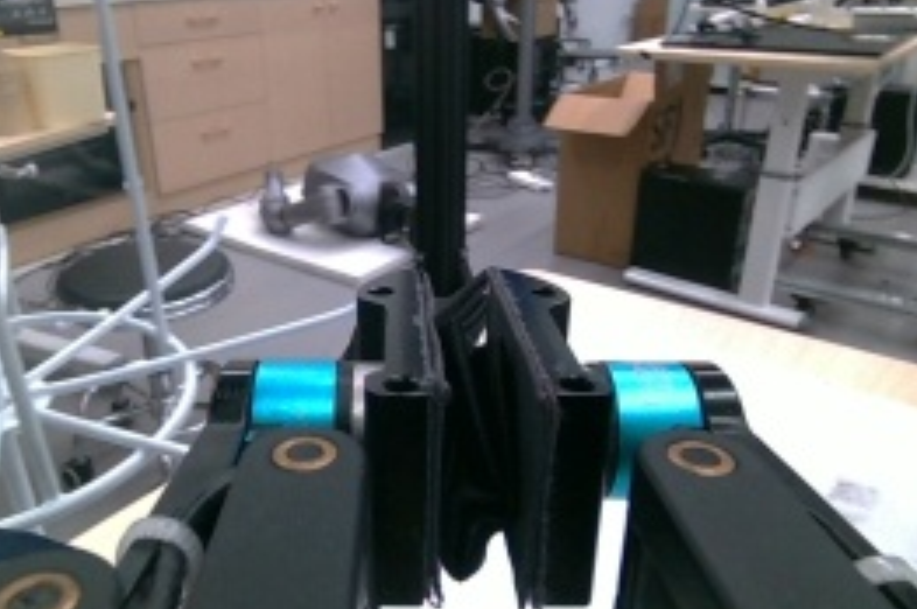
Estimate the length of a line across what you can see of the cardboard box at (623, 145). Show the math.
Physical size ≈ 60.3 cm
Opposite edges: (612, 264), (630, 75)
Size in the image = √((630 - 612)² + (264 - 75)²) = 190 px
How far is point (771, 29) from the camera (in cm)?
207.9
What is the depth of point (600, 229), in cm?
235.0
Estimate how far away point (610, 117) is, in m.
2.184
